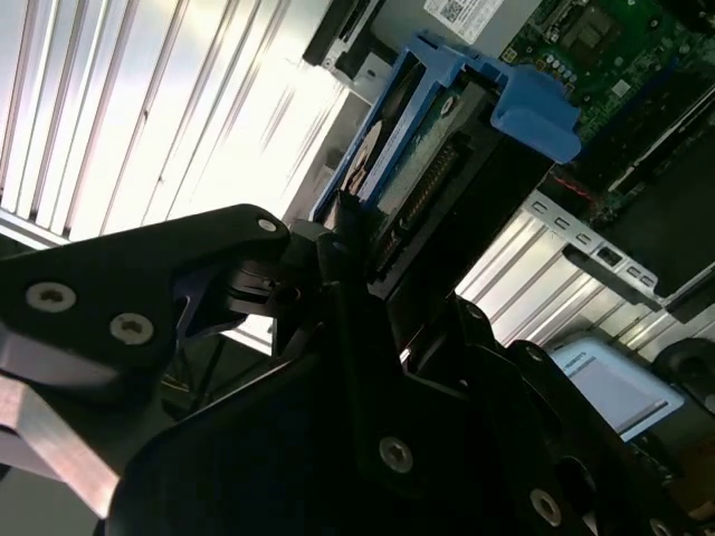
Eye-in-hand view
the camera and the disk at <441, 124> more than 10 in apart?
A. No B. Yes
A
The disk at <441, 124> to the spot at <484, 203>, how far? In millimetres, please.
26 mm
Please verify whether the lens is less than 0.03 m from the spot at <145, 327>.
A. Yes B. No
B
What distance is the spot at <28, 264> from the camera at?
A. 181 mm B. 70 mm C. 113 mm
B
